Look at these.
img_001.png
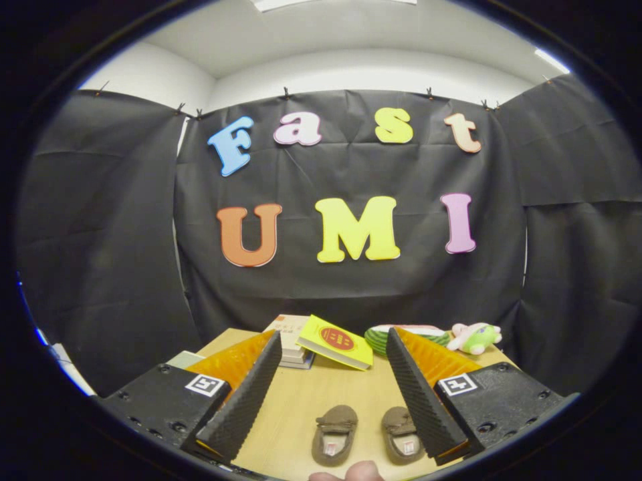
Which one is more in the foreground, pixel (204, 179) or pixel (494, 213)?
Comparing pixel (204, 179) and pixel (494, 213), the smaller distance from the camera belongs to pixel (494, 213).
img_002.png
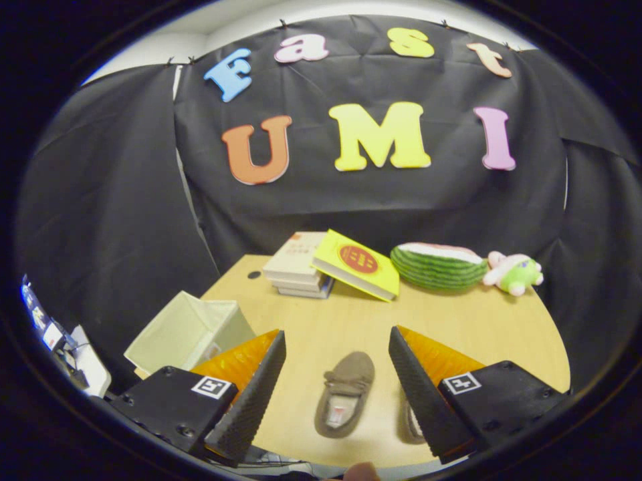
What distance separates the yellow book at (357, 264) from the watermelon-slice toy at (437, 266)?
The direct distance between the yellow book at (357, 264) and the watermelon-slice toy at (437, 266) works out to 22.0 cm.
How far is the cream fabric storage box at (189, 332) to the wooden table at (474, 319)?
The distance of the cream fabric storage box at (189, 332) from the wooden table at (474, 319) is about 72.7 cm.
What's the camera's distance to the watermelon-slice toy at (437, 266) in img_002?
From where the picture was taken, the watermelon-slice toy at (437, 266) in img_002 is about 51.0 cm away.
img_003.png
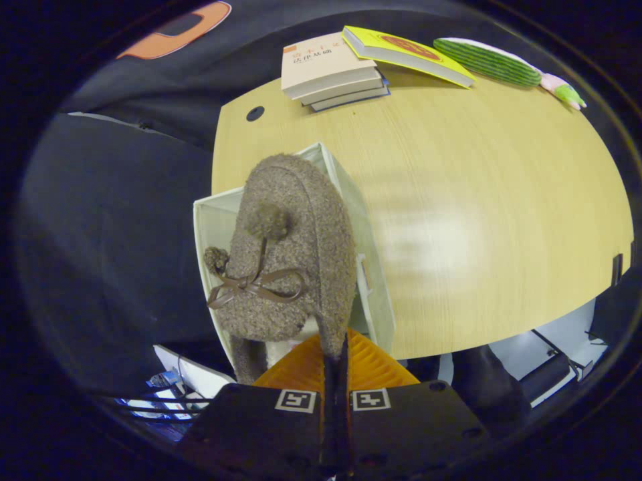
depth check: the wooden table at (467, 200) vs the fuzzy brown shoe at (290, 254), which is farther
When the wooden table at (467, 200) and the fuzzy brown shoe at (290, 254) are compared by camera distance, the farther is the wooden table.
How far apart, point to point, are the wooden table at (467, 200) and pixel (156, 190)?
Pixel (156, 190) lies at a distance from the wooden table at (467, 200) of about 86.7 cm.
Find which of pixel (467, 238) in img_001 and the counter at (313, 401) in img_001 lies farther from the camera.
Of the pair pixel (467, 238) in img_001 and the counter at (313, 401) in img_001, the one farther out is pixel (467, 238) in img_001.
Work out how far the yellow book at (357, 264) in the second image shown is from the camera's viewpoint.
The distance from the camera to the yellow book at (357, 264) in the second image shown is 57.6 cm.
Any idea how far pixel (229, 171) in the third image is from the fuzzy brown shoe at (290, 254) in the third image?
Pixel (229, 171) in the third image and the fuzzy brown shoe at (290, 254) in the third image sit about 44.0 cm from each other.
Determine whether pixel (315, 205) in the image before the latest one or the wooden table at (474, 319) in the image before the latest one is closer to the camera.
Weighing pixel (315, 205) in the image before the latest one against the wooden table at (474, 319) in the image before the latest one for camera distance, the nearer is the wooden table at (474, 319) in the image before the latest one.
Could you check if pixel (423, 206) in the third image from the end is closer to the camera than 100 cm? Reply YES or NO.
YES
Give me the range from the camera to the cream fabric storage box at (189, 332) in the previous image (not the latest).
Seen from the camera, the cream fabric storage box at (189, 332) in the previous image (not the latest) lies at a depth of 41.1 cm.
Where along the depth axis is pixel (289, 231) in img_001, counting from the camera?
The range from the camera to pixel (289, 231) in img_001 is 86.8 cm.
